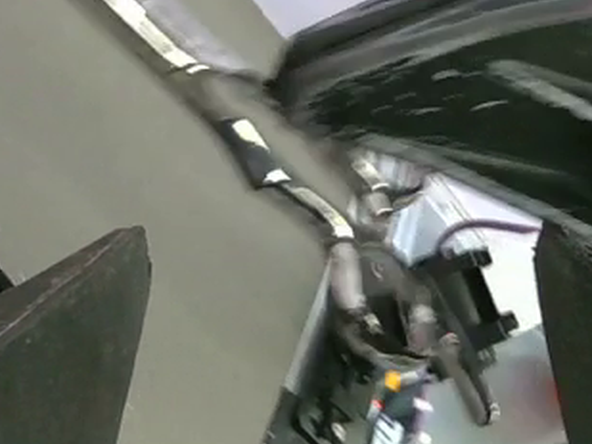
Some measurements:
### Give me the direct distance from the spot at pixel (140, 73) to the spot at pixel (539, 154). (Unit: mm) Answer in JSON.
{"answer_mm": 460}

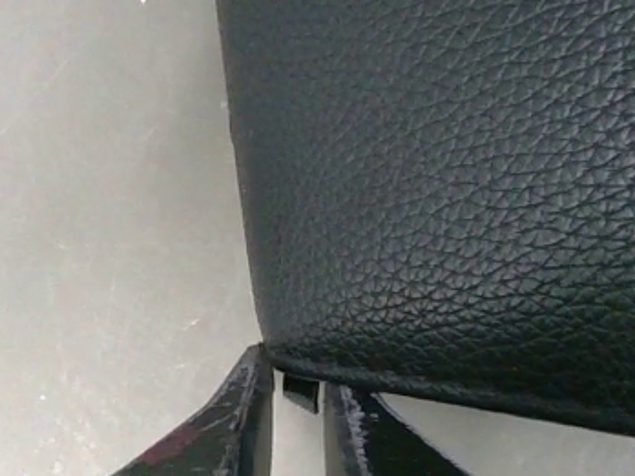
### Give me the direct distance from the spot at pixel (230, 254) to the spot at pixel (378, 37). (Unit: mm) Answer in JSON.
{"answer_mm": 62}

